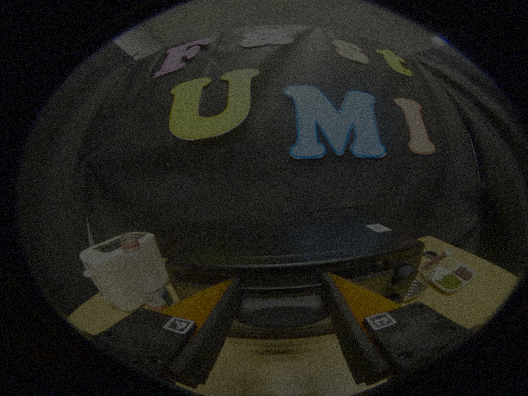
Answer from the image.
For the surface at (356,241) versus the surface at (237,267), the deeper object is the surface at (356,241).
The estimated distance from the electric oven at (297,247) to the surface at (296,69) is 71.8 cm.
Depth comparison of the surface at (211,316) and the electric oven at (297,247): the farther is the electric oven at (297,247).
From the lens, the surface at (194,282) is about 19.5 cm away.
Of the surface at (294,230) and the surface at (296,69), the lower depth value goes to the surface at (294,230).
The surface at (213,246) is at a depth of 23.9 cm.
